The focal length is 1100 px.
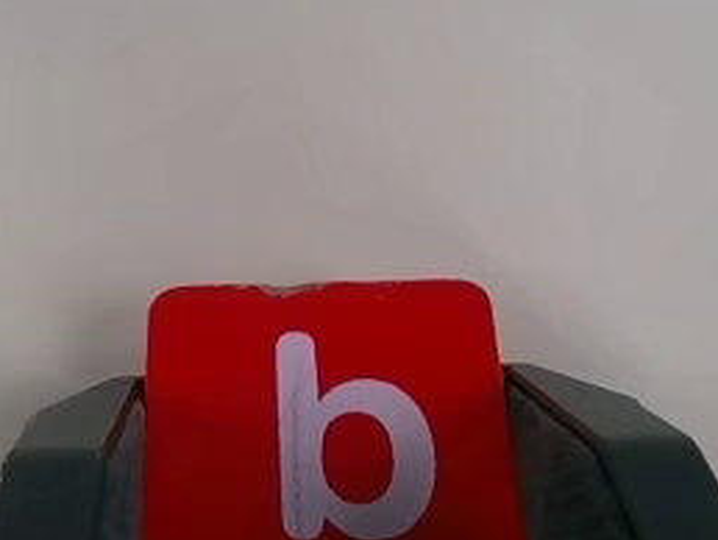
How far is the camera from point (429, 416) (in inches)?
3.71

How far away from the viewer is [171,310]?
0.10 m

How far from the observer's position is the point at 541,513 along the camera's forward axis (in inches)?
3.39

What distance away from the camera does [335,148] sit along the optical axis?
131 mm

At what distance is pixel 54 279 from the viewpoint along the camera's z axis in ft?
0.38

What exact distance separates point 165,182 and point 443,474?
0.172ft

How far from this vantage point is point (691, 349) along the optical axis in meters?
0.12

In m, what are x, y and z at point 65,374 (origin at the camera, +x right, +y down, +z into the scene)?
(-0.030, 0.011, 0.112)

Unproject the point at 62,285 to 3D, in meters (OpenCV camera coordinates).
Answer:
(-0.032, 0.002, 0.117)

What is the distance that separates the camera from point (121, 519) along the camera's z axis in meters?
0.07

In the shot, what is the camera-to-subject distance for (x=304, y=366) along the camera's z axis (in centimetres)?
9.7

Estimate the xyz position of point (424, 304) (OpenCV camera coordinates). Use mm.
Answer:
(6, 3, 101)

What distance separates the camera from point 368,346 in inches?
3.86
